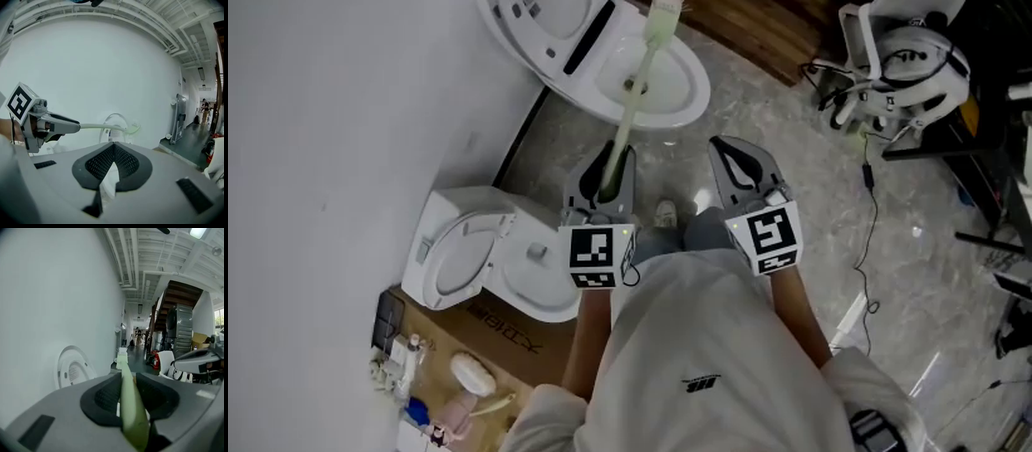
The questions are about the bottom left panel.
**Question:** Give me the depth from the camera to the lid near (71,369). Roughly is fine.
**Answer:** 0.5 m.

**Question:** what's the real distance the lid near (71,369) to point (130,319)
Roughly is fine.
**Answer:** 3.7 m.

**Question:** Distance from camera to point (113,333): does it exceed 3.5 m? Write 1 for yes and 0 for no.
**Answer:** 0

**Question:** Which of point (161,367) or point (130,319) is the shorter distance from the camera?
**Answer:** Point (161,367).

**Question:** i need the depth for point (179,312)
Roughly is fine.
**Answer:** 1.1 m.

